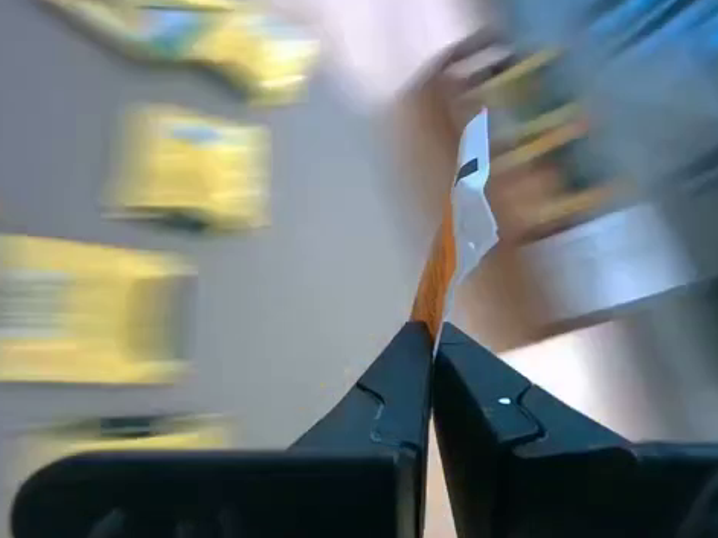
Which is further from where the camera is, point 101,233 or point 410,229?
point 410,229

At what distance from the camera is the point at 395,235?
0.348 meters

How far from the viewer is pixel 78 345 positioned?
0.227 metres

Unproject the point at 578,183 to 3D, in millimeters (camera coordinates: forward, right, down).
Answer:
(371, 169, -66)

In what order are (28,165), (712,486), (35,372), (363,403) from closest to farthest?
1. (712,486)
2. (363,403)
3. (35,372)
4. (28,165)

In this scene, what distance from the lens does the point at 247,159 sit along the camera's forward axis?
0.309 m

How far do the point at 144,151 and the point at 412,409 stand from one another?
0.853 feet

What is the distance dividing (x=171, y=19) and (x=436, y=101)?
0.693ft

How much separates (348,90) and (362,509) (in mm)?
378

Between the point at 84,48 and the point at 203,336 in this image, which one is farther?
the point at 84,48

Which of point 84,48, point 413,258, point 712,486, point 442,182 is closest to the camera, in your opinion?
point 712,486

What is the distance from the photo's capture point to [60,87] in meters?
0.271

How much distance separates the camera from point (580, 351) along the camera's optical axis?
15.58 inches

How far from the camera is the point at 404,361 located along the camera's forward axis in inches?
3.27

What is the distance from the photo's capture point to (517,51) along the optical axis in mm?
406

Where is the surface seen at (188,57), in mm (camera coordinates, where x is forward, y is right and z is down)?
(314, -106, -132)

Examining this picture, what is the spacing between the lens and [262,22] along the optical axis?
35.9 centimetres

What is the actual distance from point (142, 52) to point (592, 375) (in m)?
0.397

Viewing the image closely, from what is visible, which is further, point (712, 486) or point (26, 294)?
point (26, 294)

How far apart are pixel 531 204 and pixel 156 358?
287 millimetres

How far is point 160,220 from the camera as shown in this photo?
0.269 meters

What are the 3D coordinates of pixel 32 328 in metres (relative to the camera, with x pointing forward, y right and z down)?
(0.221, -0.140, 0.026)

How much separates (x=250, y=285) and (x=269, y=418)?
0.237 ft
